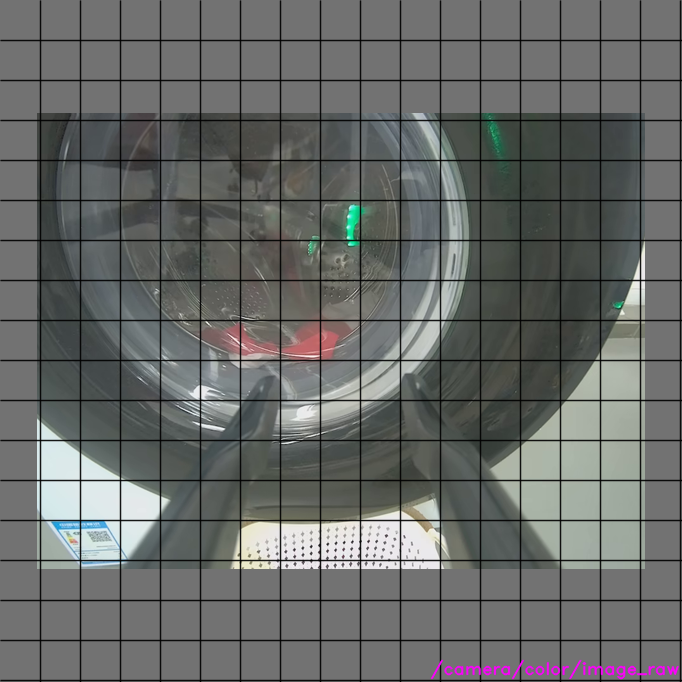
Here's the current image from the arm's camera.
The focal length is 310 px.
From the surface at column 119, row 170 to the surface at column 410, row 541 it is 53 centimeters.
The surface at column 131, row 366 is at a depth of 31 centimeters.
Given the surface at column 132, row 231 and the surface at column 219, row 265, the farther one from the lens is the surface at column 219, row 265.
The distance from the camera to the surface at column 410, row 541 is 42 centimeters.
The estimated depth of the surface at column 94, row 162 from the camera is 24 centimeters.
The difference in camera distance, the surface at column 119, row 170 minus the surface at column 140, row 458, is -4 centimeters.
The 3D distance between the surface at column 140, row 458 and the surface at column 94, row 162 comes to 27 centimeters.
